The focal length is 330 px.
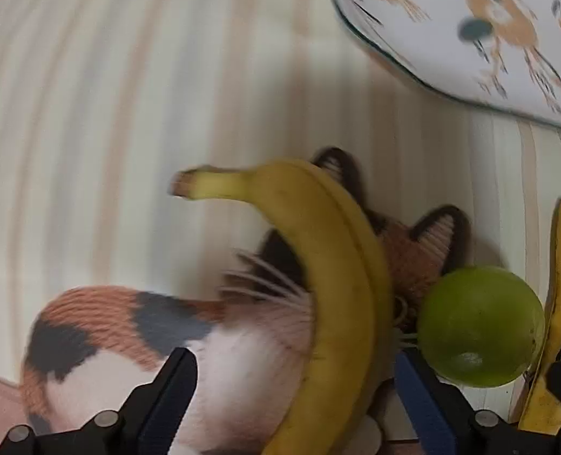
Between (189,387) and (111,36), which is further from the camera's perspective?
(111,36)

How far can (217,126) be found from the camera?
0.525 ft

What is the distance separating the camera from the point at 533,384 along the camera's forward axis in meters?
0.131

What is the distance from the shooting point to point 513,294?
10.4cm

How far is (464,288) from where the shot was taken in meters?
0.115

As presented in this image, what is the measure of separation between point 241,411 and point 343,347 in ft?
0.211

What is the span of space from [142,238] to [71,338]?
0.073m

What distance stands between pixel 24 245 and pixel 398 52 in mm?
243

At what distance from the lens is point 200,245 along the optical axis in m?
0.153

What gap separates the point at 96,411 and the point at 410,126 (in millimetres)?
229

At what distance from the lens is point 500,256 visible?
14.5 cm

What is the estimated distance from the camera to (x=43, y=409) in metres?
0.146

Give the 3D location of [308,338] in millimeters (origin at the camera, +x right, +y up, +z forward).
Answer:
(12, -51, 145)

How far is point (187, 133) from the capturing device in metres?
0.161

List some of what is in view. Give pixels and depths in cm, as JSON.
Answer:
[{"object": "striped cloth", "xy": [103, 113], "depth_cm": 16.6}, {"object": "curved banana", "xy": [330, 318], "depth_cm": 12.4}]

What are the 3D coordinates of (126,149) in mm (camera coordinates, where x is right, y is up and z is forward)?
(-83, 44, 162)

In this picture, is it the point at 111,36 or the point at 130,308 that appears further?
the point at 111,36

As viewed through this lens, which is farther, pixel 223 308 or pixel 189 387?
pixel 223 308
